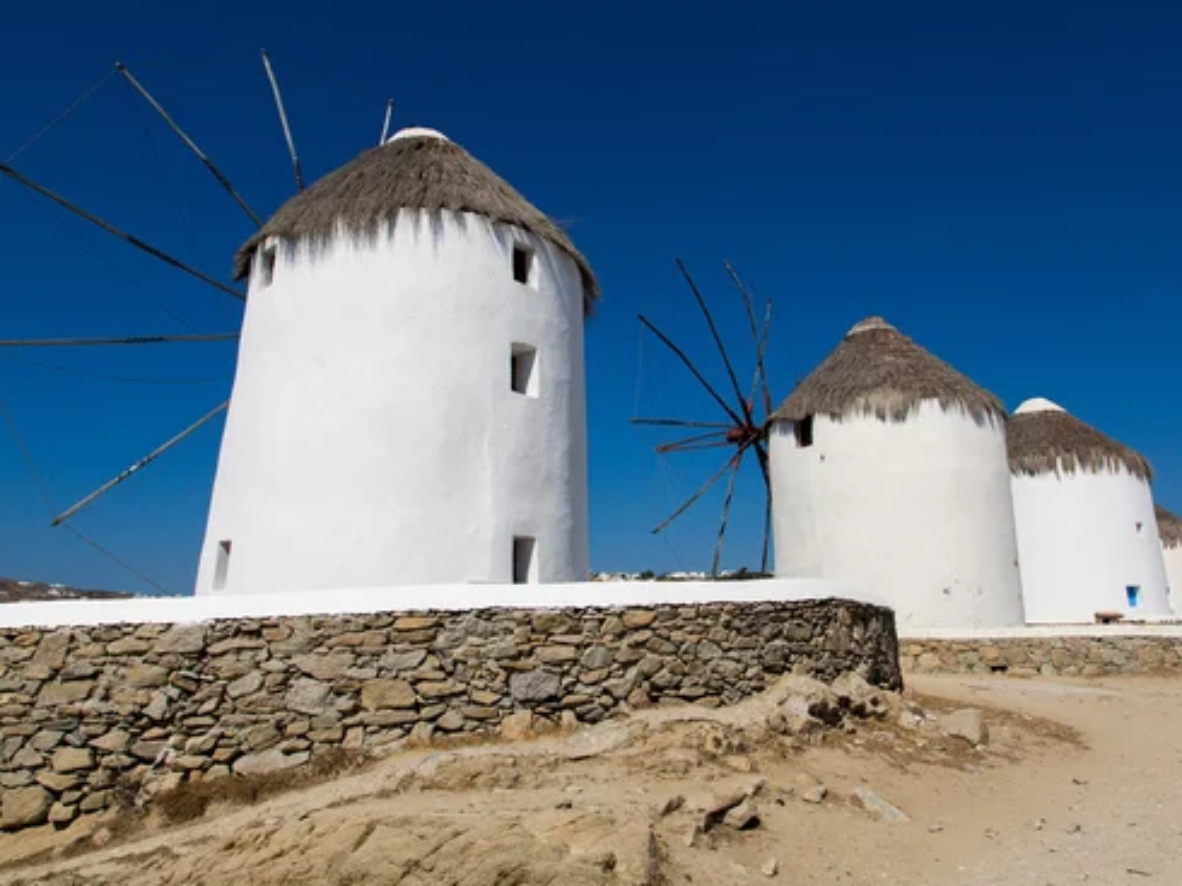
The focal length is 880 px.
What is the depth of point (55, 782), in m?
7.316
